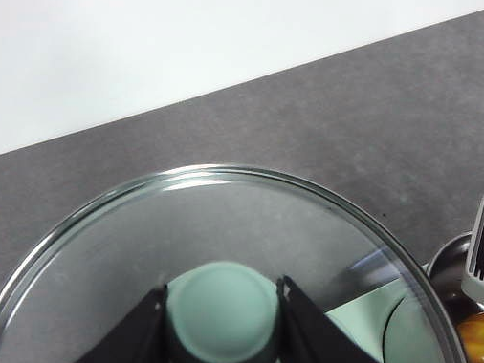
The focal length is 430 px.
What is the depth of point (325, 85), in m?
0.662
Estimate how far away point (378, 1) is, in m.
0.670
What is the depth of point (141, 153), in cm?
56.6
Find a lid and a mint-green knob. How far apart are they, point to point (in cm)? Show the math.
Lid: pixel (165, 224), depth ≈ 17.3 cm
Mint-green knob: pixel (221, 304), depth ≈ 10.9 cm
Difference in the image plane ≈ 2.7 cm
Depth difference = 17.3 - 10.9 = 6.4 cm
Straight-line distance = sqrt(difference in the image plane^2 + depth difference^2) = sqrt(2.7^2 + 6.4^2) = 6.9 cm
